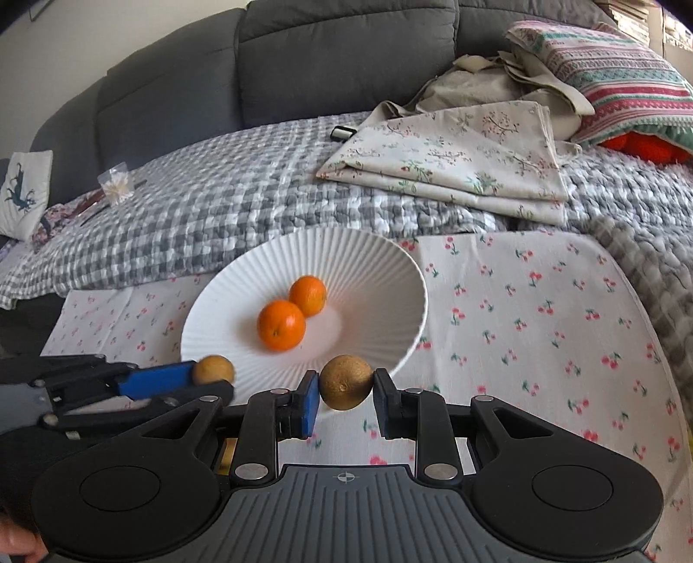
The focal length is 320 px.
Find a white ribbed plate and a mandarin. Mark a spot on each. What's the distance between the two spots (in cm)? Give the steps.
White ribbed plate: pixel (371, 317), depth ≈ 27.3 cm
Mandarin: pixel (280, 321), depth ≈ 26.2 cm
Offset in the image plane ≈ 7.6 cm
Depth offset = 27.3 - 26.2 = 1.1 cm
Distance = √(offset in the image plane² + depth offset²) = √(7.6² + 1.1²) = 7.7 cm
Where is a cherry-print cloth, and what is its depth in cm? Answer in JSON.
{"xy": [535, 321], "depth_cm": 24.4}
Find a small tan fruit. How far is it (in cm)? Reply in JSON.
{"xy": [212, 368], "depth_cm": 17.7}
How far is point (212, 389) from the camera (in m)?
0.164
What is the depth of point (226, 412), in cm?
8.6
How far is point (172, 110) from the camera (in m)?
0.729
